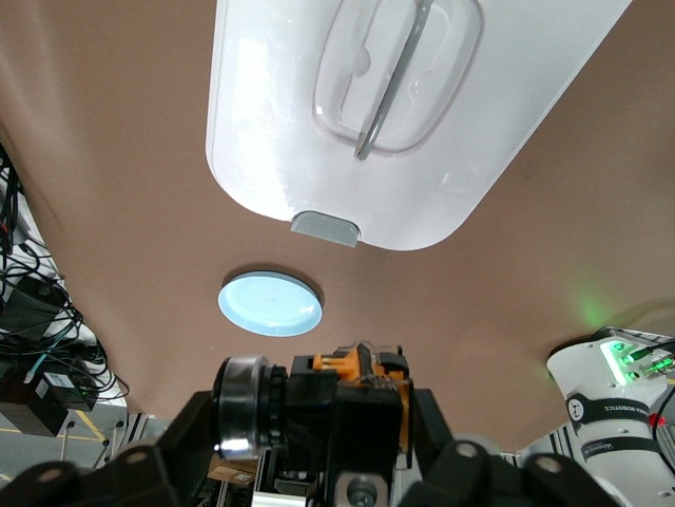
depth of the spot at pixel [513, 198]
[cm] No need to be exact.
Approximately 54 cm
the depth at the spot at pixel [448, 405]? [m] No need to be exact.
Approximately 1.02 m
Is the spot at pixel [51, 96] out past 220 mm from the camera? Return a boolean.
True
